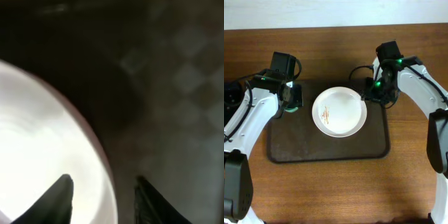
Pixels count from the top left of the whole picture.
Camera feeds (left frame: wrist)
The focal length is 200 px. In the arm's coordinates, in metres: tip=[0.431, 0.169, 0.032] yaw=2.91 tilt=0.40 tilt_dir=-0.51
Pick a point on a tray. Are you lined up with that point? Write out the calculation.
Tray: at (190, 100)
Where the gripper would land: (124, 148)
Offset right in the picture ≈ 0.035 m
Offset up in the picture ≈ 0.035 m
Picture right, in the arm's axes = (cos(yaw), sin(yaw)) = (cos(2.91), sin(2.91)) = (-0.973, 0.230)
Picture up, in the arm's axes = (-sin(yaw), cos(yaw)) = (-0.230, -0.973)
Move = offset right * picture right + offset up * picture up = 0.035 * (-0.973, 0.230) + 0.035 * (-0.230, -0.973) = (-0.042, -0.026) m
New position = tip + move = (0.431, 0.169) + (-0.042, -0.026) = (0.389, 0.143) m
Length of the move = sqrt((-0.042)^2 + (-0.026)^2) = 0.049 m
Lined up (within 0.02 m)? 0.049 >= 0.02, so no
